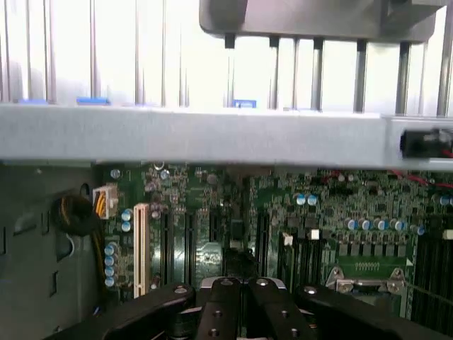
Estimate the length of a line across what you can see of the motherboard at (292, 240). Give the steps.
Real size ≈ 27.4 cm
Opposite edges: (104, 233), (417, 245)
Size in pixels = √((417 - 104)² + (245 - 233)²) = 313 px
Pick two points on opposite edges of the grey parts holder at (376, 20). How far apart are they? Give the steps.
Real size ≈ 20.6 cm
Opposite edges: (199, 21), (434, 21)
Size in pixels = 434 - 199 = 235 px
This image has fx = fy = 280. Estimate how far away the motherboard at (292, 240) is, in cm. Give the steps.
Distance from the camera = focal length · real size / size in pixels = 280 · 27.4 / 313 = 24.5 cm
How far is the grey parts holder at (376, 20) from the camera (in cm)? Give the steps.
Distance from the camera = focal length · real size / size in pixels = 280 · 20.6 / 235 = 24.5 cm
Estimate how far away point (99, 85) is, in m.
0.243
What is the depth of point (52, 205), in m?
0.176
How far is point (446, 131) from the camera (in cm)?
8.7
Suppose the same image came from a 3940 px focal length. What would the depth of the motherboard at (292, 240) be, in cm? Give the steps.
Distance from the camera = focal length · real size / size in pixels = 3940 · 27.4 / 313 = 344.9 cm
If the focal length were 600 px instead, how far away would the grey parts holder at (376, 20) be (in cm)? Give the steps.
Distance from the camera = focal length · real size / size in pixels = 600 · 20.6 / 235 = 52.6 cm
